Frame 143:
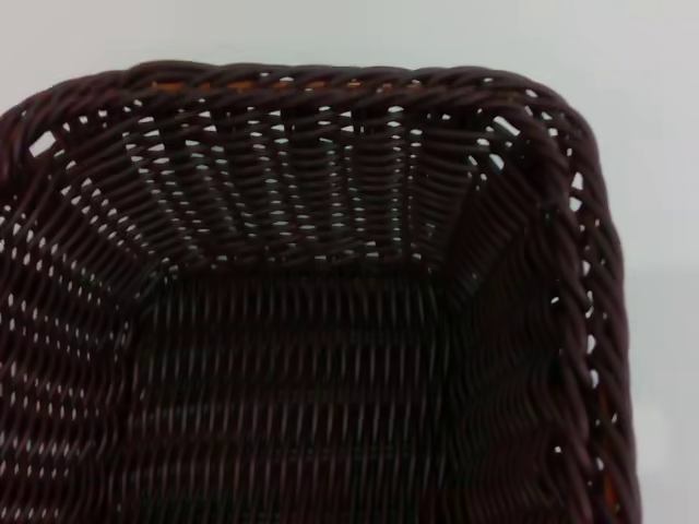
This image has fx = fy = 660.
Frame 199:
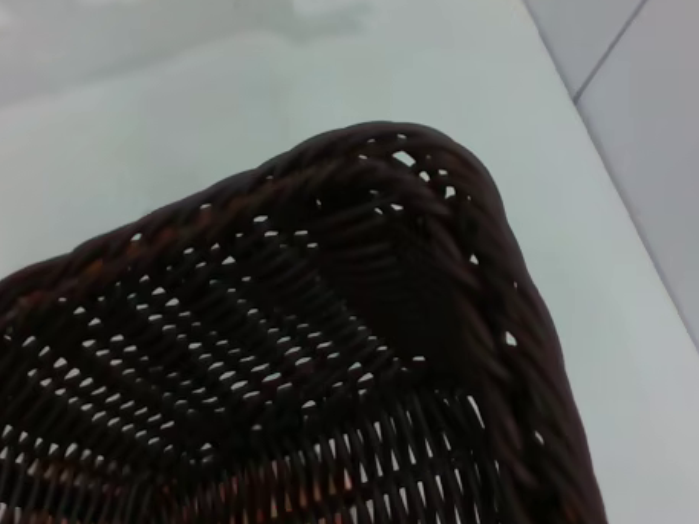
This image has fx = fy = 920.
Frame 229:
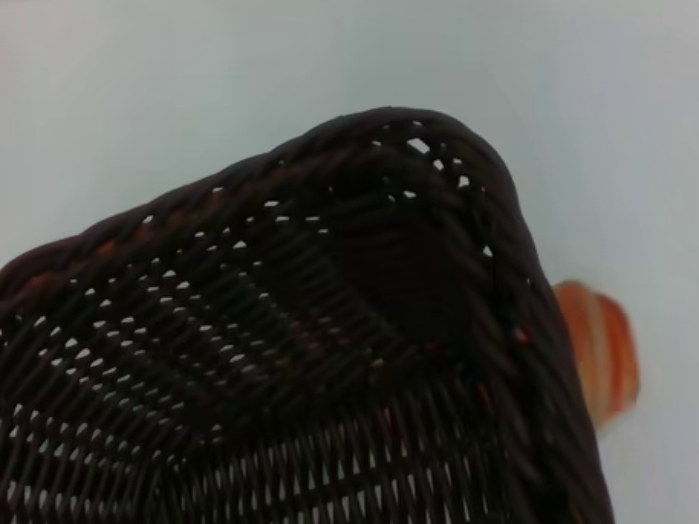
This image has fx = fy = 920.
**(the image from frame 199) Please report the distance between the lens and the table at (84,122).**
approx. 54.2 cm

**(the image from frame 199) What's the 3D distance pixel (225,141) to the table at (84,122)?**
approx. 8.1 cm

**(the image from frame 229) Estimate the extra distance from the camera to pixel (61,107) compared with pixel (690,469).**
approx. 12.6 cm

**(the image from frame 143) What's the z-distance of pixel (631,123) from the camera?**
approx. 36.7 cm

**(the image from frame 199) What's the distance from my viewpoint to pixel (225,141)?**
approx. 55.6 cm

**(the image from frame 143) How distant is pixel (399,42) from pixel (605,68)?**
approx. 11.9 cm

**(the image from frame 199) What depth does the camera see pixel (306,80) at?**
approx. 59.3 cm

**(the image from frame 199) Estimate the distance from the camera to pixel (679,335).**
approx. 56.5 cm

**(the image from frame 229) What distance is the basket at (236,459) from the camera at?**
approx. 38.0 cm

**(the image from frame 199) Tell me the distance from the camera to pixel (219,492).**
approx. 41.8 cm

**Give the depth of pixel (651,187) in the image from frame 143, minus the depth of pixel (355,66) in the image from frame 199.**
-25.6 cm

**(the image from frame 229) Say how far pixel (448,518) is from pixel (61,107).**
approx. 28.6 cm

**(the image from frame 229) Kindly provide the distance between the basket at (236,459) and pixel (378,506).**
approx. 6.9 cm

